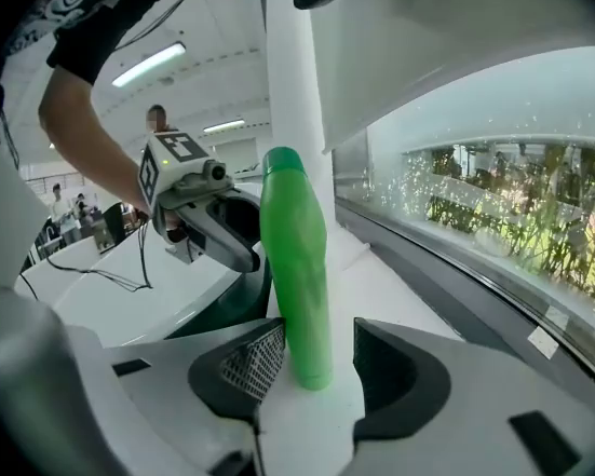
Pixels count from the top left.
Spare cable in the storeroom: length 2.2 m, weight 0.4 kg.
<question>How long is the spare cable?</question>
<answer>2.2 m long</answer>
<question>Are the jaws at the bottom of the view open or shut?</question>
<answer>The jaws are open.</answer>
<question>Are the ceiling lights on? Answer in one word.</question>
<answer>Yes</answer>
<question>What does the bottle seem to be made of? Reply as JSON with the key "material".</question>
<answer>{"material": "plastic"}</answer>
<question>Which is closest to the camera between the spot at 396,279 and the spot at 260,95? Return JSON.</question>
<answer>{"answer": "spot at 396,279"}</answer>
